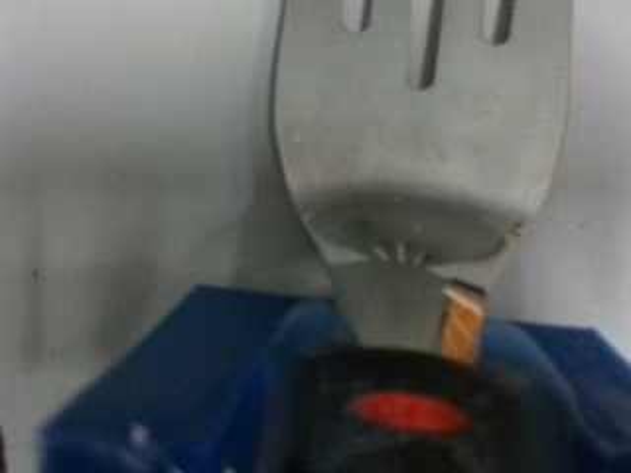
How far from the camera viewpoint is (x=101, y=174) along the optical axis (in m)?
0.114

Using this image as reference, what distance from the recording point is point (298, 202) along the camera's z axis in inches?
3.98

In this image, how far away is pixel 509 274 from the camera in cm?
11.7

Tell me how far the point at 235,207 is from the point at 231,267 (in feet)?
0.037

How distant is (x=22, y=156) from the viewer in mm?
114

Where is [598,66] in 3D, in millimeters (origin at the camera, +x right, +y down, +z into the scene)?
(52, -33, 117)

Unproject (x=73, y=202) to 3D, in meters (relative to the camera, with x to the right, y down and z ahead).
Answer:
(-0.047, -0.006, 0.114)

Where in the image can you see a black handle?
(407, 405)

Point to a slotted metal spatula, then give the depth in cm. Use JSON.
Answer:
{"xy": [419, 138], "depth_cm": 10.2}

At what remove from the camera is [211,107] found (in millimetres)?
114

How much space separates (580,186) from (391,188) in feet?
0.135

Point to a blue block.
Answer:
(188, 365)

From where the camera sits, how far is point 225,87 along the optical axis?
11.4cm

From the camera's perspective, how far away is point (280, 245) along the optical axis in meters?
0.114

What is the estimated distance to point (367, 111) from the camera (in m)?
0.102

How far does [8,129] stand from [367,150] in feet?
0.223

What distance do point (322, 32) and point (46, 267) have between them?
2.62 inches
